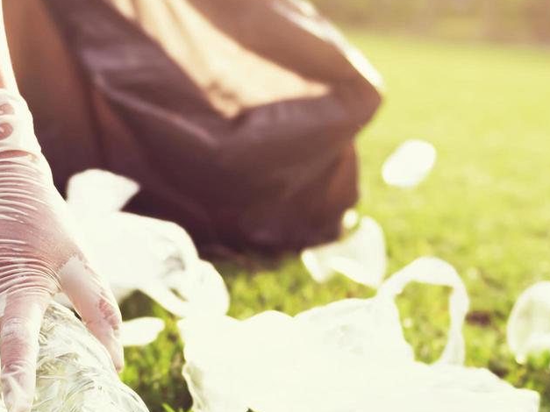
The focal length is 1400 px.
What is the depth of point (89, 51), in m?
1.538
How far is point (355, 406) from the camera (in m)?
1.037
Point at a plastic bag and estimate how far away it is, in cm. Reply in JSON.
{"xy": [353, 377], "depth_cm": 107.0}
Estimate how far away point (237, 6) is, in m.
1.657
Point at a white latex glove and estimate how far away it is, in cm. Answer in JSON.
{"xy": [3, 259], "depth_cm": 84.8}
